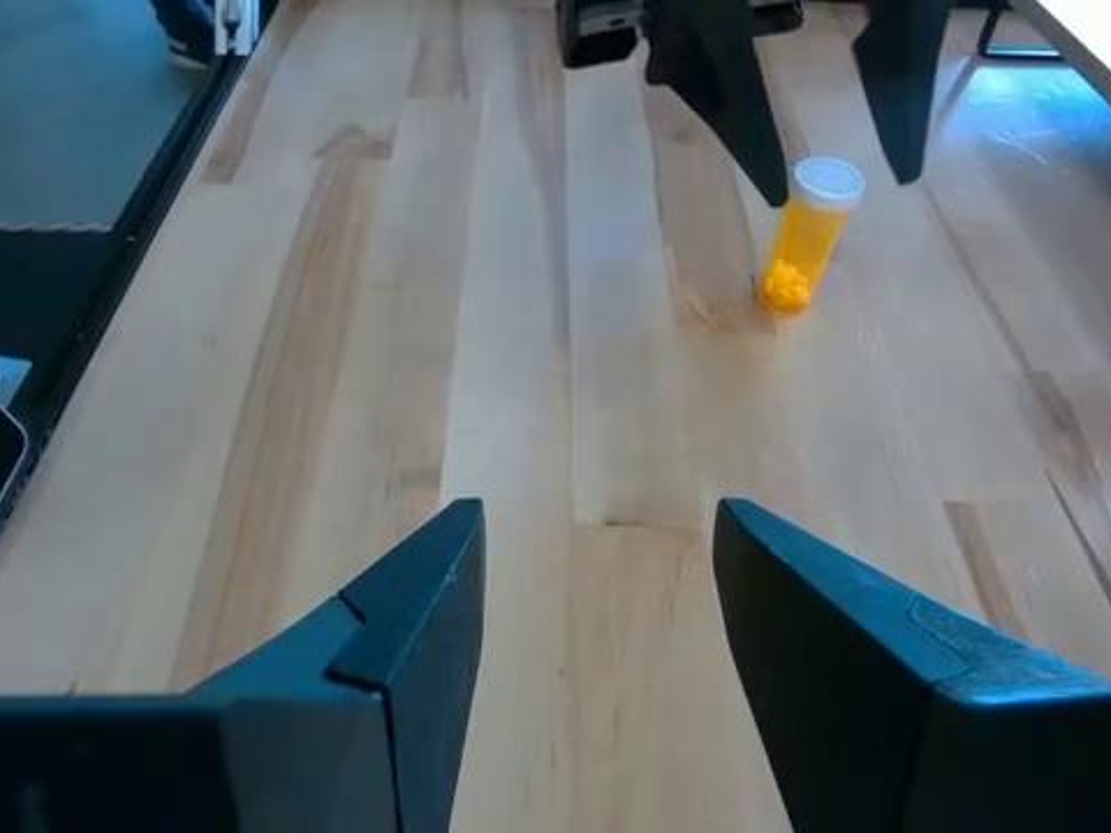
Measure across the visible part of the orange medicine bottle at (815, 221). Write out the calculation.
True size ≈ 6.4 cm
Edge pixels: (788, 313), (835, 158)
Size in the image = sqrt((835 - 788)^2 + (313 - 158)^2) = 162 px
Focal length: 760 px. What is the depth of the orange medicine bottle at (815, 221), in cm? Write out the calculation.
Depth = focal length * true size / size in the image = 760 * 6.4 / 162 = 30.0 cm
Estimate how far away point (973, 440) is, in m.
0.281
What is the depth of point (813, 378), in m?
0.298
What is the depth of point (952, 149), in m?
0.409
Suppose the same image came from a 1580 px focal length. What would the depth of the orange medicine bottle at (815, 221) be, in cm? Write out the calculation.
Depth = focal length * true size / size in the image = 1580 * 6.4 / 162 = 62.4 cm
